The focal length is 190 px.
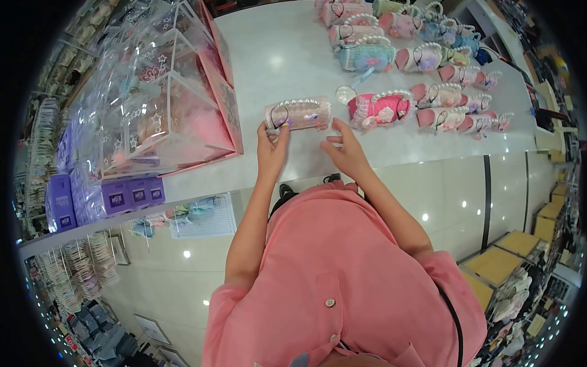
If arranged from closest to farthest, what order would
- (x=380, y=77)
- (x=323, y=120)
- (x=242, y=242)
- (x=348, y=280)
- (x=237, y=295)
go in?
1. (x=348, y=280)
2. (x=237, y=295)
3. (x=242, y=242)
4. (x=323, y=120)
5. (x=380, y=77)

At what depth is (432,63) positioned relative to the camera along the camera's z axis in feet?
1.272

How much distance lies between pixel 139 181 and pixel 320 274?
514 millimetres

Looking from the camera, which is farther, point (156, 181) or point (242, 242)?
point (156, 181)

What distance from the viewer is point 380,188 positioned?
14.21 inches

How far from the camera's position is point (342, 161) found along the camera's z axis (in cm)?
38.3

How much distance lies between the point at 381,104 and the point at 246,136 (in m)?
0.353

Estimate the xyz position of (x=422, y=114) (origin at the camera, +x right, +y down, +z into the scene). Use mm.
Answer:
(389, -218, 456)

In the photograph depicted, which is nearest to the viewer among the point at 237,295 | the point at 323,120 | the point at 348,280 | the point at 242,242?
the point at 348,280

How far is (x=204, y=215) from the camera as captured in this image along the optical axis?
3.656 feet

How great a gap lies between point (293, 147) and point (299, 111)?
120 millimetres

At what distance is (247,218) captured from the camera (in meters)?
0.404

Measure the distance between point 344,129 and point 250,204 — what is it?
26.5 centimetres

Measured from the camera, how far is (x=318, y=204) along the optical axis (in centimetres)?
35.9

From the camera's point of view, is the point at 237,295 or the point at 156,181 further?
the point at 156,181

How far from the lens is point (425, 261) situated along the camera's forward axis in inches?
10.09

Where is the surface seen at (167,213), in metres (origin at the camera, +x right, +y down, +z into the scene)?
(-0.652, 0.144, 0.818)

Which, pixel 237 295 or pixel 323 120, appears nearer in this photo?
pixel 237 295

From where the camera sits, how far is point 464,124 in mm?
439

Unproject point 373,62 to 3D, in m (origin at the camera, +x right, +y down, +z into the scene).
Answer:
(0.211, -0.335, 0.408)

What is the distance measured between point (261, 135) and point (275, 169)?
89 mm

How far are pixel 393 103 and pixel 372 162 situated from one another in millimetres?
189

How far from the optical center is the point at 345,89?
19.49 inches
